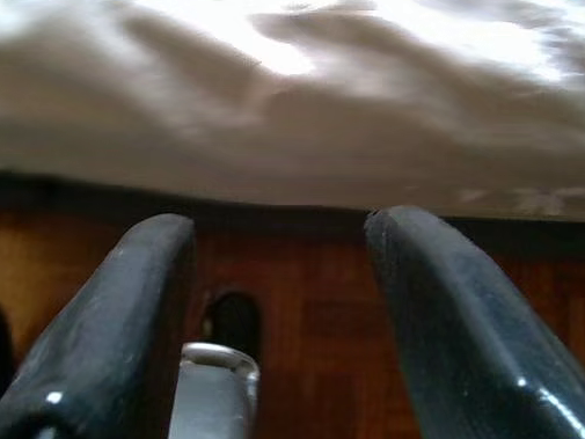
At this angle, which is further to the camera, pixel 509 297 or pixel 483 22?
pixel 483 22

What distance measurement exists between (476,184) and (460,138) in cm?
7.5

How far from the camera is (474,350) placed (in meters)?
0.063

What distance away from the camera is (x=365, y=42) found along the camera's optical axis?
257 millimetres

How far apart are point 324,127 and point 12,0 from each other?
0.191 metres

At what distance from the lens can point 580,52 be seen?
266 mm

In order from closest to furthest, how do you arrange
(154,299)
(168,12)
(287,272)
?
(154,299)
(168,12)
(287,272)

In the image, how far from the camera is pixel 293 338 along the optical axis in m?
0.699

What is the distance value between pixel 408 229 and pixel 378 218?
0.046 feet

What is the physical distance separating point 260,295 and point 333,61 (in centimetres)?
48.7

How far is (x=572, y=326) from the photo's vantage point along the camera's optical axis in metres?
0.778

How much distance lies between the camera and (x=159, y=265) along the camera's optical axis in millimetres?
71

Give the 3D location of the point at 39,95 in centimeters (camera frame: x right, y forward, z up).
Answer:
(-15.0, 26.2, 7.3)

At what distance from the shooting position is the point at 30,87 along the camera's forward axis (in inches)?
10.18

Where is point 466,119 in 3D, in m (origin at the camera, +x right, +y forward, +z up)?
(0.106, 0.285, 0.061)

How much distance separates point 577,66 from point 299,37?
16.1cm

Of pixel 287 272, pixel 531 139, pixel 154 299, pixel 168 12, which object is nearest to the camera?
pixel 154 299

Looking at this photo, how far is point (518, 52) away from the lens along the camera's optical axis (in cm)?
26.4

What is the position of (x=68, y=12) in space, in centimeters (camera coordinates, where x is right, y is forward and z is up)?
(-12.4, 24.4, 11.5)

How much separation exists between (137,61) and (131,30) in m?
0.017

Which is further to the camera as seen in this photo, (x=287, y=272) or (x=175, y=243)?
(x=287, y=272)

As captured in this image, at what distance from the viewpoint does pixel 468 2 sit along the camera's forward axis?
258 mm
